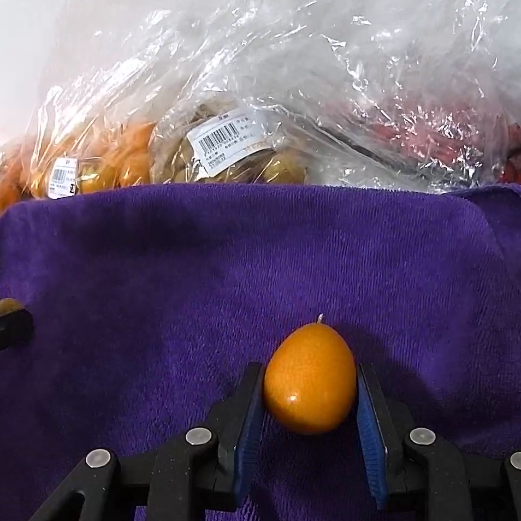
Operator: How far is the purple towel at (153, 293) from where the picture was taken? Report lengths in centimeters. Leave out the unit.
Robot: 16.0
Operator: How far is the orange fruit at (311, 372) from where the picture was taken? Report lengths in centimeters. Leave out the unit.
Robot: 10.2
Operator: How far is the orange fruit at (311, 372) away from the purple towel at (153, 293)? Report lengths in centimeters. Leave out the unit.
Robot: 10.1
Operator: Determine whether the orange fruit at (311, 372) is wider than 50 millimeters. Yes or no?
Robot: no
